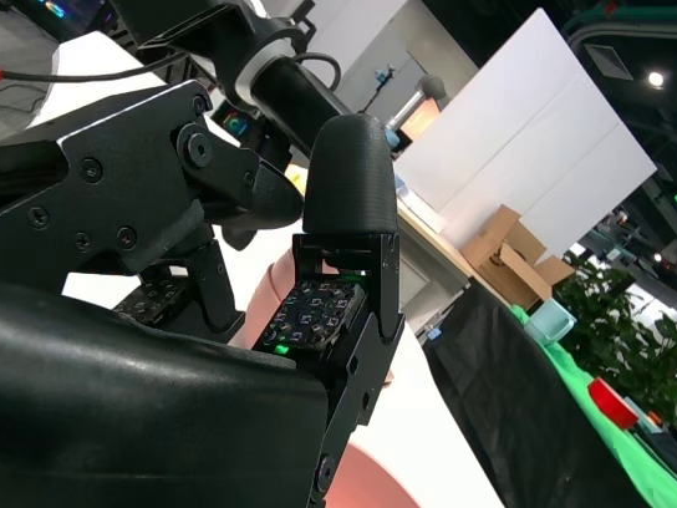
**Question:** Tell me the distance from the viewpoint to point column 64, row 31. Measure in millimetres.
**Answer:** Looks like 2739 millimetres.

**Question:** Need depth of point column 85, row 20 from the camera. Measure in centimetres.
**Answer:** It's 275.7 centimetres away.

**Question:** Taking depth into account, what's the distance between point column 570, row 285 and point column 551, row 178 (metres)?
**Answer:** My estimate is 1.638 metres.

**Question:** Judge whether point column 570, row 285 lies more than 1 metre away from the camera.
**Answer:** Yes.

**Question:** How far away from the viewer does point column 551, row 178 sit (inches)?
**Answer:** Roughly 86.8 inches.

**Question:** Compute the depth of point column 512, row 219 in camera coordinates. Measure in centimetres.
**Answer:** I'd say 207.1 centimetres.

